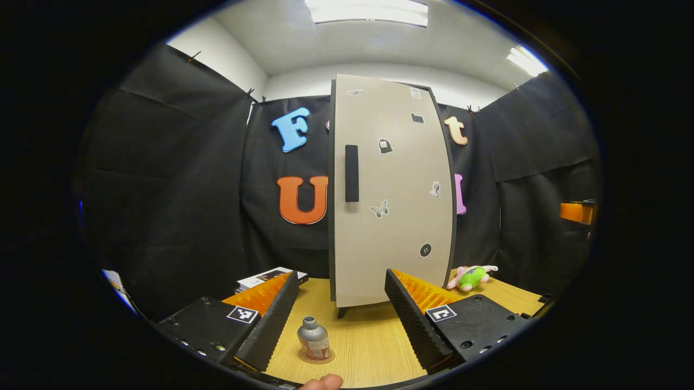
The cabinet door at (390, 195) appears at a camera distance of 16 in.
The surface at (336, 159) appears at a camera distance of 15 in.
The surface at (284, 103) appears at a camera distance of 41 in.
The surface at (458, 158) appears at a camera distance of 37 in.
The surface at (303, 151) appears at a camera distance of 38 in.
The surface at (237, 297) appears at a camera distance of 3 in.
